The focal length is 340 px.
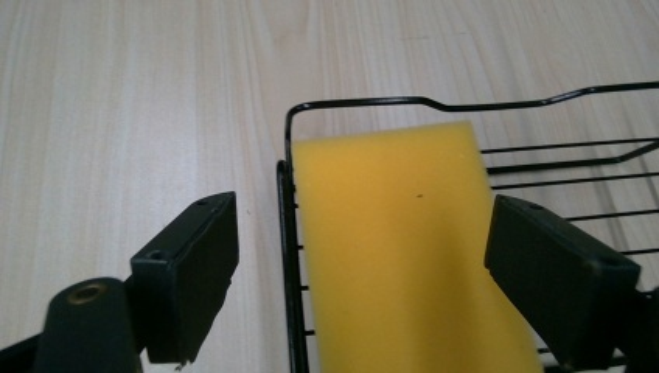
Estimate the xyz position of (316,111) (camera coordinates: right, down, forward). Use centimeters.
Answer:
(-0.8, -4.5, 20.2)

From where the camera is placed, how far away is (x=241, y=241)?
0.18 meters

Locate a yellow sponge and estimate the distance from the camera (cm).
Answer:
(397, 240), 11.7 cm

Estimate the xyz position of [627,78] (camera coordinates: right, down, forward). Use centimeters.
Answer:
(19.5, -7.0, 21.9)

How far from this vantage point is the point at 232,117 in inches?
7.83

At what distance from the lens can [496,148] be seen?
20.1 centimetres

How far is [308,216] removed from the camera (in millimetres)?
120

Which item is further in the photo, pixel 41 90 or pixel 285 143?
pixel 41 90

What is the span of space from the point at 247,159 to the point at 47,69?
13.6cm

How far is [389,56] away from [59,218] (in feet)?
0.69

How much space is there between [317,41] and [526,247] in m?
0.18

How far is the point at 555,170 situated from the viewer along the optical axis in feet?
0.65

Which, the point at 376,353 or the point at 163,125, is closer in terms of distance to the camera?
the point at 376,353

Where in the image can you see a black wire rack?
(288, 226)

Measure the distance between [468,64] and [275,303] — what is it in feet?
0.61

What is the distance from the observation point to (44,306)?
166 millimetres

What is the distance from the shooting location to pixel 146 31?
0.21 meters

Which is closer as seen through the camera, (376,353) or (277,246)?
(376,353)

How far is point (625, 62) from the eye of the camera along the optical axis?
0.22m
